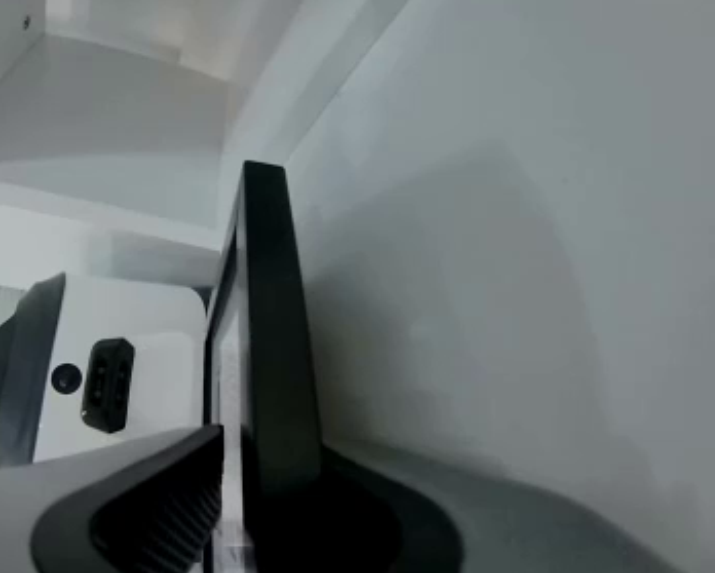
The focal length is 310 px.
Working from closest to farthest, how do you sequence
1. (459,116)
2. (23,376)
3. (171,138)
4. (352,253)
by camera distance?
(459,116), (352,253), (171,138), (23,376)

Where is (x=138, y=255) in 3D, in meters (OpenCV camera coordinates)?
(-0.571, -0.083, 0.679)

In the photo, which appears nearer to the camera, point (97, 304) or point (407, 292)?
point (407, 292)

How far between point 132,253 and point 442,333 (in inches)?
33.47

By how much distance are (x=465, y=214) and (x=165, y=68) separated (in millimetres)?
356

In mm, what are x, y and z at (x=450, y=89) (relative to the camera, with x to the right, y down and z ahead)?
(31, -58, 88)

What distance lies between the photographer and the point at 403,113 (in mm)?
103

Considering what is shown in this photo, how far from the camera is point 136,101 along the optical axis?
0.687 feet

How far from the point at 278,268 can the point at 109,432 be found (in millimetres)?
520

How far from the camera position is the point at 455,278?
0.267ft

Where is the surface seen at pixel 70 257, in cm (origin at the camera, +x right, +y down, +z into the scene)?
(-79.3, -8.1, 62.4)

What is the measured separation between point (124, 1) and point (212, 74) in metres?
0.135

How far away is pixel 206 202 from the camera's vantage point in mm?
222

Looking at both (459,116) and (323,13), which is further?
(323,13)

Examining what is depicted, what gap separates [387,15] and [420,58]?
35mm

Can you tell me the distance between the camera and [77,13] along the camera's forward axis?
17.7 cm

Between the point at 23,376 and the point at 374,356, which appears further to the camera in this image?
the point at 23,376

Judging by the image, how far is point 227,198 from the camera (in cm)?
21.6

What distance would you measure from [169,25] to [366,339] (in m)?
0.394

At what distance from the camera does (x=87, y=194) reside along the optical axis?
0.510ft

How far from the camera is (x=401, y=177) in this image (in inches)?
3.96

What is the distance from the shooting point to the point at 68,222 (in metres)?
0.497

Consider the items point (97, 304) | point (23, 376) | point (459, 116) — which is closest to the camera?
point (459, 116)
